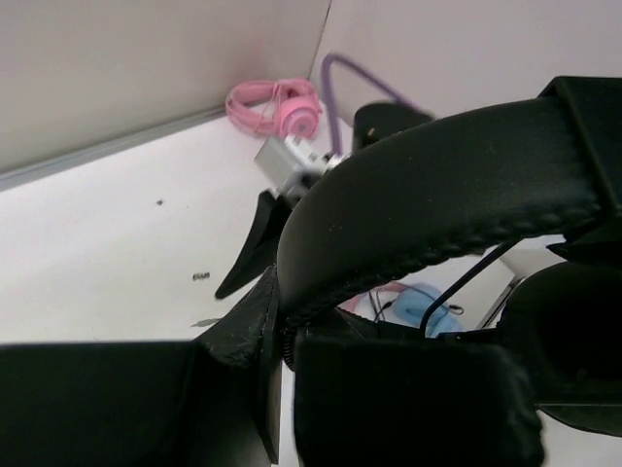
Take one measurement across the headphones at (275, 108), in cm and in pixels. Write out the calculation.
Real span ≈ 20.9 cm
Opposite edges: (226, 108), (321, 108)
Span in pixels = 321 − 226 = 95 px
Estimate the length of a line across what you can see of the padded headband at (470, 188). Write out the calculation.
Real span ≈ 6.8 cm
Opposite edges: (278, 279), (576, 138)
Span in pixels = √((576 − 278)² + (279 − 138)²) = 330 px
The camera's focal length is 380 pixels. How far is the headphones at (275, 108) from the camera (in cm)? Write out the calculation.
Depth = focal length × real span ÷ span in pixels = 380 × 20.9 ÷ 95 = 83.6 cm
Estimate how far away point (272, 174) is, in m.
0.273
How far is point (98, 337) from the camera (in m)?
0.535
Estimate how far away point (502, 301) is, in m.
0.785
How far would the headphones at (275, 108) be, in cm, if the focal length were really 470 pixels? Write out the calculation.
Depth = focal length × real span ÷ span in pixels = 470 × 20.9 ÷ 95 = 103.4 cm
